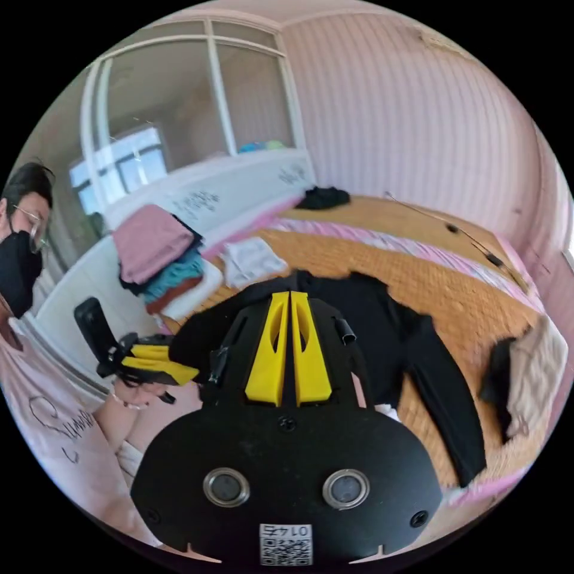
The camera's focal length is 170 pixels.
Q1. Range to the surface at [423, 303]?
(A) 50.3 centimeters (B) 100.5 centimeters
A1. (A)

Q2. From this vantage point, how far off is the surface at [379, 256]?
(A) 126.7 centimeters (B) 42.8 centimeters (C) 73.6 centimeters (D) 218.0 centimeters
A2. (C)

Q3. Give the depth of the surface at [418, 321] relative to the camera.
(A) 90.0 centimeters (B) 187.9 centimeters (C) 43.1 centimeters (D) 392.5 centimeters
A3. (C)

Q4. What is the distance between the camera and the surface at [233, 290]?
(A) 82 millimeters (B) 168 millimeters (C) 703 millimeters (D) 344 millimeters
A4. (C)

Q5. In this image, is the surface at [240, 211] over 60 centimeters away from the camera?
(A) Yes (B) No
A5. (A)

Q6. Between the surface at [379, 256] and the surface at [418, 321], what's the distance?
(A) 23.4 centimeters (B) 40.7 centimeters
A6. (B)

